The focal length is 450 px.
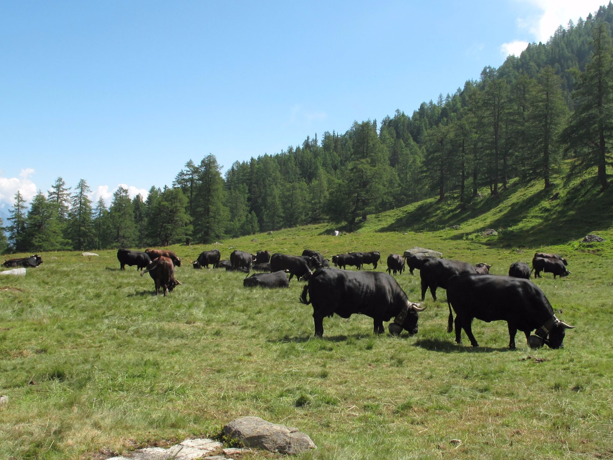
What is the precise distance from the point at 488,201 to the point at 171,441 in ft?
215

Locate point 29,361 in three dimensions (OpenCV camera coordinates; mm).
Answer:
(-6335, 3043, 10517)

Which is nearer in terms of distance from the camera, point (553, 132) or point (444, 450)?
point (444, 450)

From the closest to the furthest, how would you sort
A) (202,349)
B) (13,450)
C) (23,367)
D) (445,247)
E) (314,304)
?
(13,450) < (23,367) < (202,349) < (314,304) < (445,247)

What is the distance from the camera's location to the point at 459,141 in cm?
7101

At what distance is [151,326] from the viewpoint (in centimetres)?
1495

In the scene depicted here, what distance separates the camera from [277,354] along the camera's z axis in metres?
11.8

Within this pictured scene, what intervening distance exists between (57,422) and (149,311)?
11.4 metres

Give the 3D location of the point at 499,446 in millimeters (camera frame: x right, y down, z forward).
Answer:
(2741, 3074, 6088)

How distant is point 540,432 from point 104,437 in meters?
6.26

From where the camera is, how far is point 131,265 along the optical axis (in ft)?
115

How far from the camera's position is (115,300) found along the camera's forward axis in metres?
19.0

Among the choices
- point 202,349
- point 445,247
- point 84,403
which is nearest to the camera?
point 84,403

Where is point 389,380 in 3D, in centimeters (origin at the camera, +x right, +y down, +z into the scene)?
(183, 332, 964)

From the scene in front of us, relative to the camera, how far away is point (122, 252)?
33.0 metres

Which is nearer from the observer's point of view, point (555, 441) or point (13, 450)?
point (13, 450)

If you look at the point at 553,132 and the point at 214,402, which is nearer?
the point at 214,402

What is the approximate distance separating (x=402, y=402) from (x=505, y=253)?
3708 centimetres

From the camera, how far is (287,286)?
25940mm

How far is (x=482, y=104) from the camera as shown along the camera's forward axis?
71.0 meters

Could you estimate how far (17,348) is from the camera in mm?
11584

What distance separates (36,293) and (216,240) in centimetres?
6044

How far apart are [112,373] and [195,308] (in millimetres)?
8593
